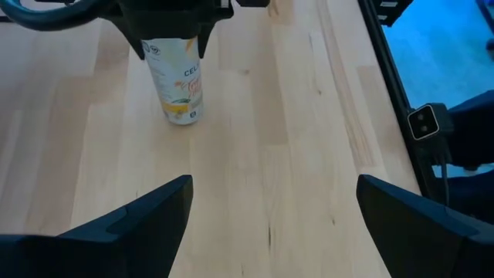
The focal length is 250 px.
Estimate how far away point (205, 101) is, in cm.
37.4
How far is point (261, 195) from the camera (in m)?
0.33
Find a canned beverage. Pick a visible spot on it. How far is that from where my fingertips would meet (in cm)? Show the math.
Where the fingertips would meet: at (272, 185), depth: about 11.0 cm
Canned beverage: at (172, 53), depth: about 24.0 cm
Forward = object depth - fingertip depth = 24.0 - 11.0 = 13.0 cm
Right of the fingertips: about -8.4 cm
Down from the fingertips: about -10.4 cm
Total distance = sqrt(forward^2 + right^2 + down^2) = sqrt(13.0^2 + (-8.4)^2 + (-10.4)^2) = 18.6 cm
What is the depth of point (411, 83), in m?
1.48
